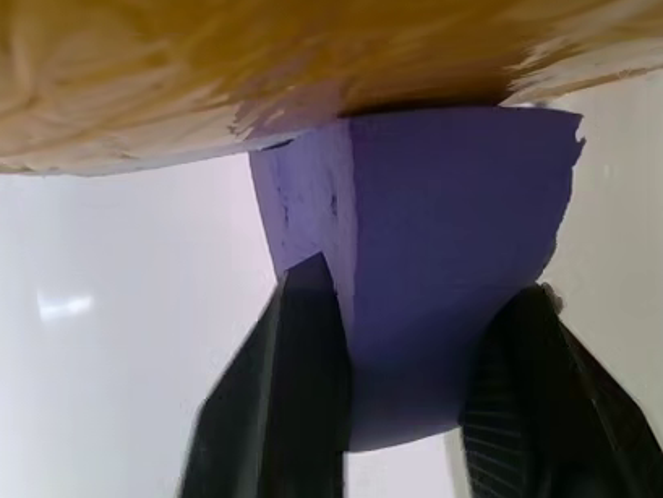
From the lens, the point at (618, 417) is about 6.7 centimetres away.
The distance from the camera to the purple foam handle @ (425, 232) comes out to 6.5 centimetres.
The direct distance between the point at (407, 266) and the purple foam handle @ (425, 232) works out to 0.4 centimetres.
